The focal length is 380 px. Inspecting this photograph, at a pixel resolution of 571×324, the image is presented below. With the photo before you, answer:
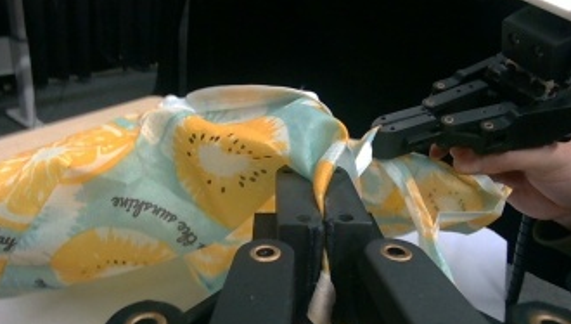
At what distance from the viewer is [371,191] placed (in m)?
0.248

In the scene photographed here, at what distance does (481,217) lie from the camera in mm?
267

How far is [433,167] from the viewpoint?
0.837 feet

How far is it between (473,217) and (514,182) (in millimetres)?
49

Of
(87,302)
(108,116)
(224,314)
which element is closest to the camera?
(224,314)

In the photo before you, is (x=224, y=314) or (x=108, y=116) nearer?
(x=224, y=314)

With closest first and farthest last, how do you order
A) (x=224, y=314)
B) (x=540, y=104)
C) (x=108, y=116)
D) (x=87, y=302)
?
1. (x=224, y=314)
2. (x=540, y=104)
3. (x=87, y=302)
4. (x=108, y=116)

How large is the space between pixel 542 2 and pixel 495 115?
0.069m

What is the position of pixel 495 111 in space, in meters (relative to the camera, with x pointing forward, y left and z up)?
(0.237, -0.130, 0.031)

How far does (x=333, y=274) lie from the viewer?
0.082 metres

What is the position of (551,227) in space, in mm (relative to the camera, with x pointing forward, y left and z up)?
(310, -216, -54)

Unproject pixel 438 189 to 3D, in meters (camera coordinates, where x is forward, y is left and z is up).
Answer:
(0.260, -0.104, -0.019)

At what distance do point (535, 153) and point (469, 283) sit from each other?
0.190 m

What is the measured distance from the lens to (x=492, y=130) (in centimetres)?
22.7

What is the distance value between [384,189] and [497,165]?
0.078 m

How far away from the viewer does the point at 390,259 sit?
0.227 ft

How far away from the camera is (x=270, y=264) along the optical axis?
6.8 centimetres

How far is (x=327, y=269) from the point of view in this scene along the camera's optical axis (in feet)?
0.272

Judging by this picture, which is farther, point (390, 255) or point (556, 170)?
point (556, 170)

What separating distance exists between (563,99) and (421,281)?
23.0cm

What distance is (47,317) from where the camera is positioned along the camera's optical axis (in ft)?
0.861

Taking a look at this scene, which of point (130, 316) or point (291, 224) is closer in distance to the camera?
point (130, 316)

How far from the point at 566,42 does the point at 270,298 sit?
248mm
